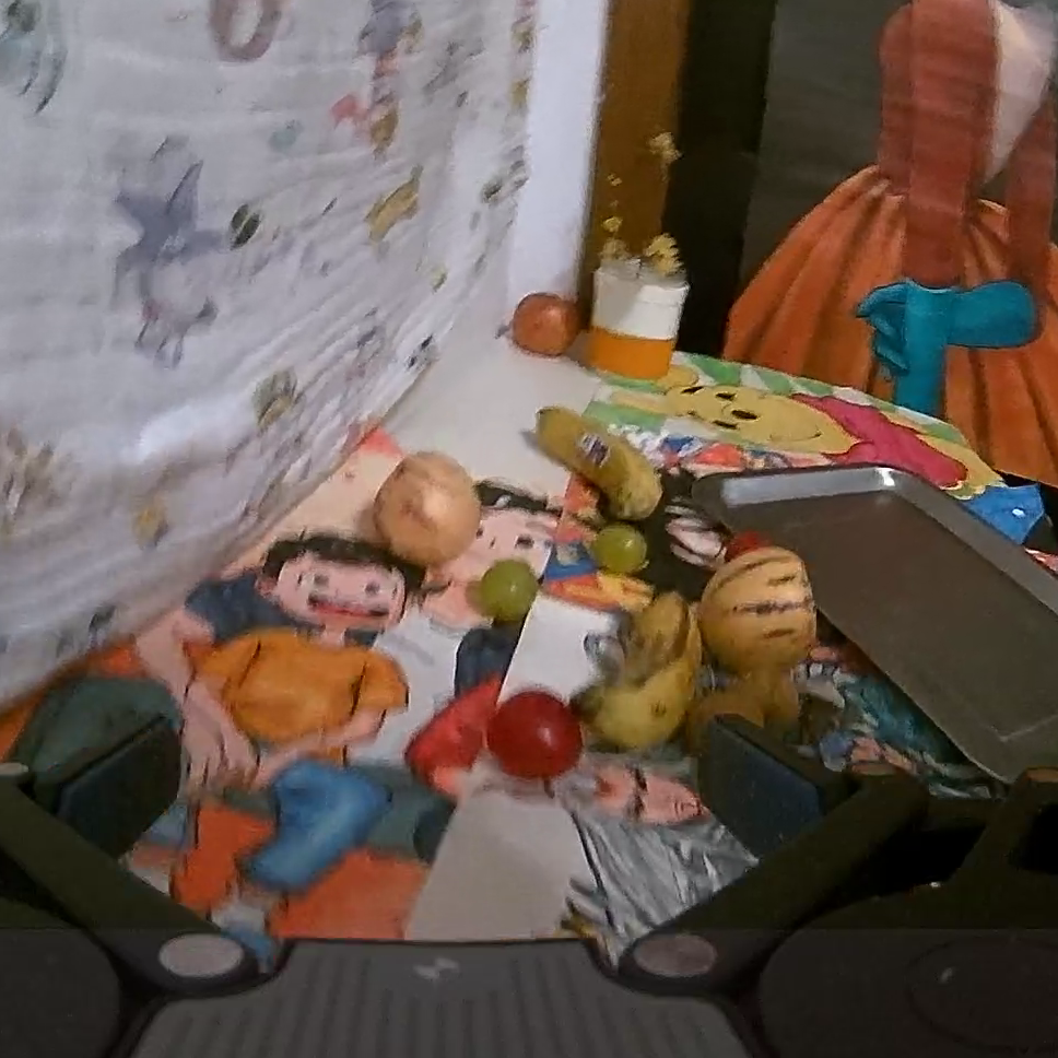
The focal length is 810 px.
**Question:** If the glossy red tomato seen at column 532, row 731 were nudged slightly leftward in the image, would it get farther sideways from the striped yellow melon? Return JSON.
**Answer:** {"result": "yes"}

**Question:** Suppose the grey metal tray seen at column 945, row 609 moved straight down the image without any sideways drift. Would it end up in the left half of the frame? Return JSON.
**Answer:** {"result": "no"}

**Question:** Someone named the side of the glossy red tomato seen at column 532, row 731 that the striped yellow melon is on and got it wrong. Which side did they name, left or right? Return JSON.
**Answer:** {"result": "left"}

